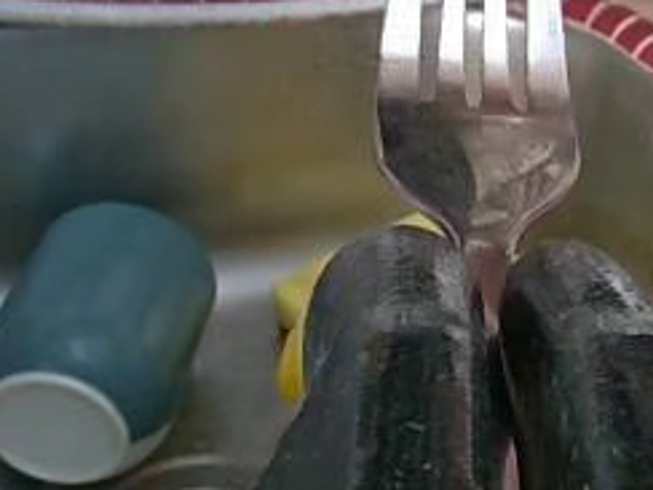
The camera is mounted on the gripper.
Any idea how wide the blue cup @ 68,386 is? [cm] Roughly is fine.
7 centimetres

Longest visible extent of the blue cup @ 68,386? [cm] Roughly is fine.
11 centimetres

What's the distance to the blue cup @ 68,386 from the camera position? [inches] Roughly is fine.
15 inches

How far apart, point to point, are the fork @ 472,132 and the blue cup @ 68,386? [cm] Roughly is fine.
29 centimetres

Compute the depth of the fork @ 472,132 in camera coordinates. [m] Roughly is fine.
0.13 metres

